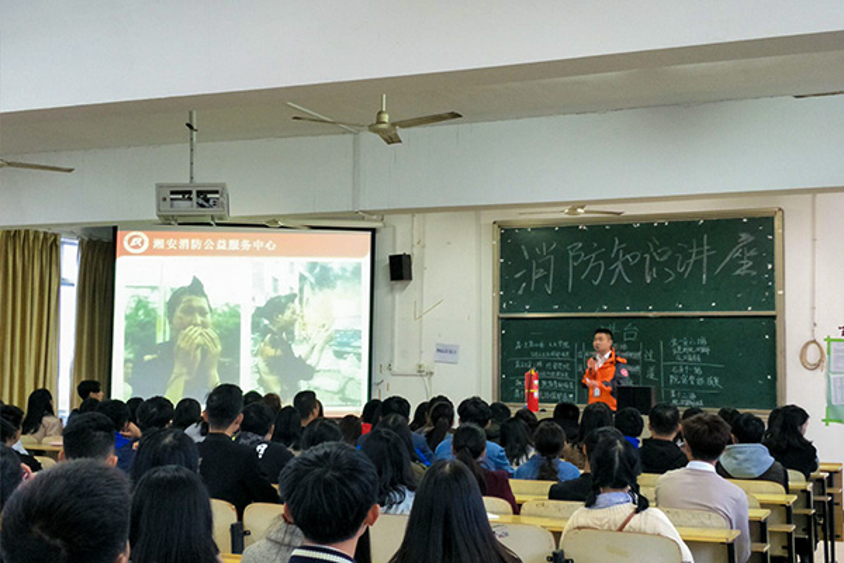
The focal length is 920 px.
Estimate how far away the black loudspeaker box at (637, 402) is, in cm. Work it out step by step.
Opposite edges: (616, 400), (655, 400)
Actual span ≈ 31.5 cm
Apparent span = 655 − 616 = 39 px
Distance from the camera = focal length × actual span ÷ apparent span = 920 × 31.5 ÷ 39 = 743.1 cm
